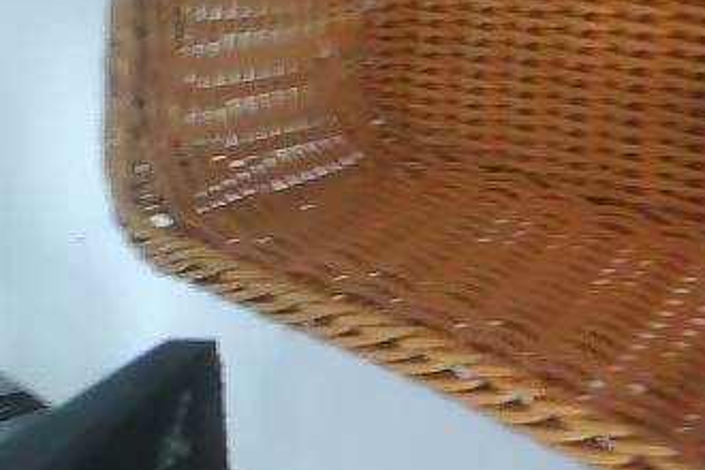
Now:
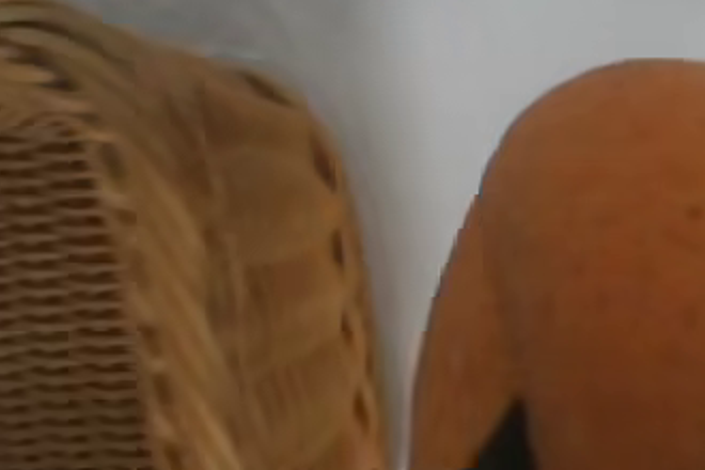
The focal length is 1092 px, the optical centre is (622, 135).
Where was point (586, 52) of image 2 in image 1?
out of view
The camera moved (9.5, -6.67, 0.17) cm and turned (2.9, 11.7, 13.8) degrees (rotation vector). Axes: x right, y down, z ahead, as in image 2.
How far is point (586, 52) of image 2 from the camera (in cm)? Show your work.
In image 1: out of view, so can't triangulate
Depth by eye ≈ 24.9 cm
